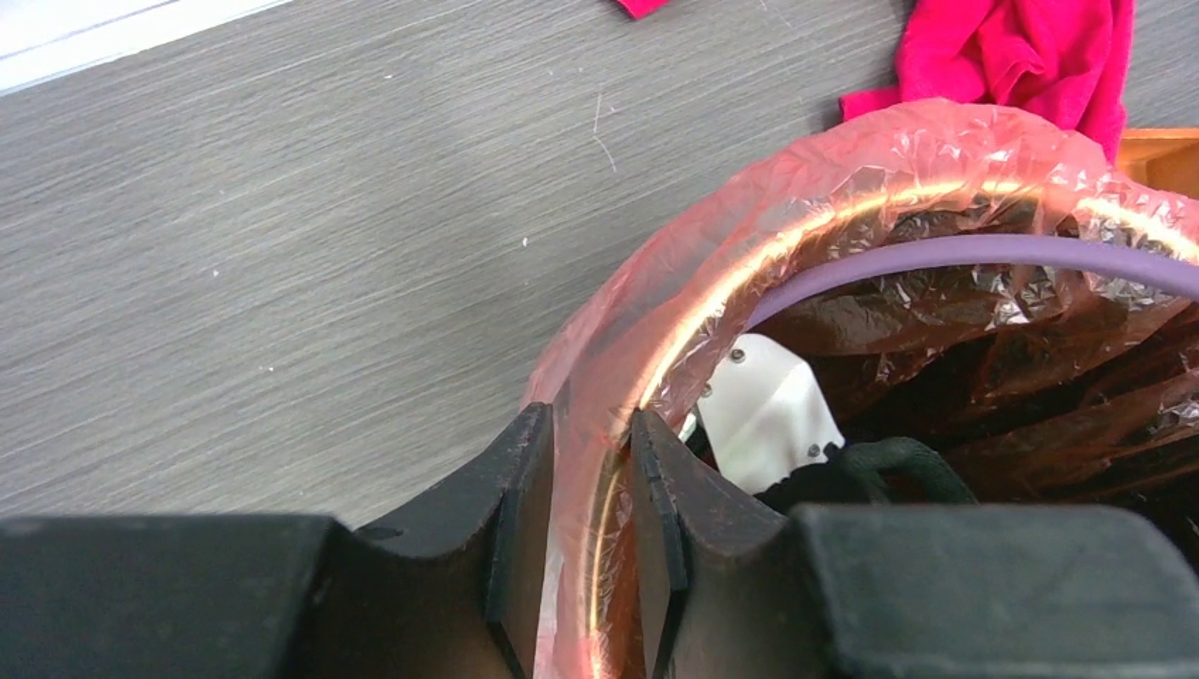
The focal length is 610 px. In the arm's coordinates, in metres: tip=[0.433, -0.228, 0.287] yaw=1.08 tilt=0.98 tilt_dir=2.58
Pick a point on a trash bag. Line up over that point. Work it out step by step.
Trash bag: at (1017, 364)
Where the gripper would land: (588, 416)
Offset right in the image ~ 0.154 m
Offset up in the image ~ 0.017 m
Image right, in the arm's axes = (cos(yaw), sin(yaw)) = (cos(1.08), sin(1.08)) = (0.471, 0.882)
Image up, in the arm's axes = (-sin(yaw), cos(yaw)) = (-0.882, 0.471)
Move = offset right * image right + offset up * image up = 0.154 * (0.471, 0.882) + 0.017 * (-0.882, 0.471) = (0.058, 0.144) m
Target = tip + move = (0.433, -0.228) + (0.058, 0.144) = (0.491, -0.084) m
Length of the move = sqrt(0.058**2 + 0.144**2) = 0.155 m
Lined up before moving (within 0.02 m)? 0.155 >= 0.02, so no
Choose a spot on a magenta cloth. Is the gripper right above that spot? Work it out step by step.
Magenta cloth: at (1030, 55)
Where the gripper would land: (588, 416)
Offset right in the image ~ 0.310 m
Offset up in the image ~ 0.234 m
Image right, in the arm's axes = (cos(yaw), sin(yaw)) = (cos(1.08), sin(1.08)) = (0.471, 0.882)
Image up, in the arm's axes = (-sin(yaw), cos(yaw)) = (-0.882, 0.471)
Move = offset right * image right + offset up * image up = 0.310 * (0.471, 0.882) + 0.234 * (-0.882, 0.471) = (-0.060, 0.384) m
Target = tip + move = (0.433, -0.228) + (-0.060, 0.384) = (0.373, 0.156) m
Length of the move = sqrt((-0.060)**2 + 0.384**2) = 0.389 m
Lined up (within 0.02 m)? 0.389 >= 0.02, so no
